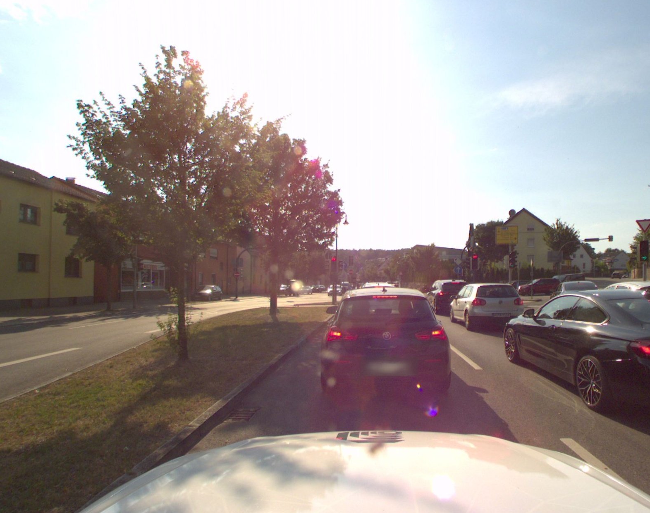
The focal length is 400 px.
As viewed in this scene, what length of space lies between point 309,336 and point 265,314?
7.41m

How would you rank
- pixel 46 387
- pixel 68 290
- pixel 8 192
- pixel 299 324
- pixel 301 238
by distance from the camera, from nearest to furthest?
pixel 46 387, pixel 299 324, pixel 301 238, pixel 8 192, pixel 68 290

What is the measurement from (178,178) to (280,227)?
9185mm

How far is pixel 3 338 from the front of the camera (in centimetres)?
1288

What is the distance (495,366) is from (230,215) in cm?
536

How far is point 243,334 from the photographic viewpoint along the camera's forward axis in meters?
11.3

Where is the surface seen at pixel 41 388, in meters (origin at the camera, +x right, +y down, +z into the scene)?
(-3.83, 1.79, 5.82)

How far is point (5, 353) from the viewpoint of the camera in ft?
32.2

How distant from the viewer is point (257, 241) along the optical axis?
1593 cm

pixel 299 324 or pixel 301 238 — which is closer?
pixel 299 324

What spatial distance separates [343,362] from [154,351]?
5461 millimetres

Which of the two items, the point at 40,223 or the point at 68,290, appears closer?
the point at 40,223

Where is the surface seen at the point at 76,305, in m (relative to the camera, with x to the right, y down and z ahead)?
(-16.20, 3.25, 28.21)

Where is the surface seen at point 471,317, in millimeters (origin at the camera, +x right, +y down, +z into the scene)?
(4511, 1853, 11745)

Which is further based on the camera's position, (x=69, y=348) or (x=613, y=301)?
(x=69, y=348)

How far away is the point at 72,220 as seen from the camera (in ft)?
73.6

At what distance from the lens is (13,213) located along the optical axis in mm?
23711

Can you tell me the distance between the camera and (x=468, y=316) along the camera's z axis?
1197 cm

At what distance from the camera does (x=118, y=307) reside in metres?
27.6

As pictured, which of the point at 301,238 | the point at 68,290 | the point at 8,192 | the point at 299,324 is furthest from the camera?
the point at 68,290

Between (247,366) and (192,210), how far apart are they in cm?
296

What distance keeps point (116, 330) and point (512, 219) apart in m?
66.2

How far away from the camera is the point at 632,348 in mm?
3773
